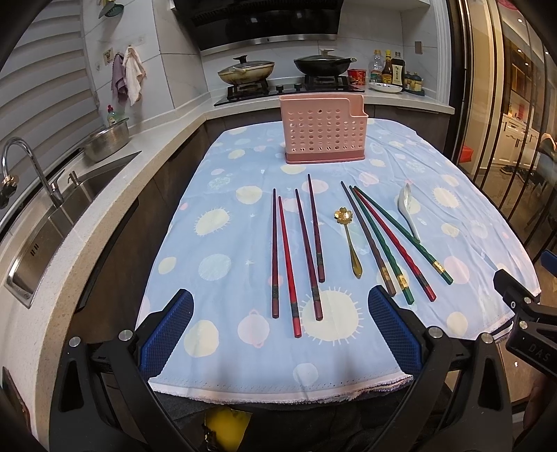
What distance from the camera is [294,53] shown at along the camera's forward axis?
1080 millimetres

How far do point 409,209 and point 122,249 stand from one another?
0.564 meters

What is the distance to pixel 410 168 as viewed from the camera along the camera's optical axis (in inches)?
16.25

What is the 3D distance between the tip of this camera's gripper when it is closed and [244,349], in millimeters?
118

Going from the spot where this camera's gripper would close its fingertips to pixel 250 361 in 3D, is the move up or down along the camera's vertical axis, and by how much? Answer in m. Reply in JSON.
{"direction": "down", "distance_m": 0.102}

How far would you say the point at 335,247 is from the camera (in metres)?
0.280

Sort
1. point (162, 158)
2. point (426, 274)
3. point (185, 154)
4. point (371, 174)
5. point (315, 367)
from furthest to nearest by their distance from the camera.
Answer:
point (185, 154) > point (162, 158) > point (371, 174) > point (426, 274) > point (315, 367)

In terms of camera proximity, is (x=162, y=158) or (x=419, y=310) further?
(x=162, y=158)

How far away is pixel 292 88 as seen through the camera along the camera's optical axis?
96.5 cm

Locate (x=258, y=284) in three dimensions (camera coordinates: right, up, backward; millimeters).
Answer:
(-25, -72, -252)

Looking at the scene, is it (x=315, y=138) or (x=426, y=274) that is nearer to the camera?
(x=426, y=274)

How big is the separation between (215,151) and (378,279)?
532 millimetres

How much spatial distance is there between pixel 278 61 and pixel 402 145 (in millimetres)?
1124

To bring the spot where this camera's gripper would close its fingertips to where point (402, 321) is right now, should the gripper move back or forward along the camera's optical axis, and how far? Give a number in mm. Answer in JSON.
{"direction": "back", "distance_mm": 59}

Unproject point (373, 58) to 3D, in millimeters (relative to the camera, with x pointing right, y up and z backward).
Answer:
(664, 1186, -1057)

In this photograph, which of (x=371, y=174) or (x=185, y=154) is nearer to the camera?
(x=371, y=174)

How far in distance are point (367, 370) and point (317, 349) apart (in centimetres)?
5.7

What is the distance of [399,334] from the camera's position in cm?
7.1

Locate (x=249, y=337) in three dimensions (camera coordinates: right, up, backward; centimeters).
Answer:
(-3.1, -11.8, -20.3)

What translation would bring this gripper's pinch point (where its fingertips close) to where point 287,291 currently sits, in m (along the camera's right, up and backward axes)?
(0.010, -0.042, -0.111)

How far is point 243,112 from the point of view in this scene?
2.801ft

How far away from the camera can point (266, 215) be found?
34.3cm

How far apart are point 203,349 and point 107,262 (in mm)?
282

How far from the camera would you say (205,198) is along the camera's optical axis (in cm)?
39.9

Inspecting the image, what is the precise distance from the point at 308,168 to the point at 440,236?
0.941 ft

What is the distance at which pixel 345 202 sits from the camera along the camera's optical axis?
346 mm

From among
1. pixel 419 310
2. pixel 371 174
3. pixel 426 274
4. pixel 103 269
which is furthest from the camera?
pixel 371 174
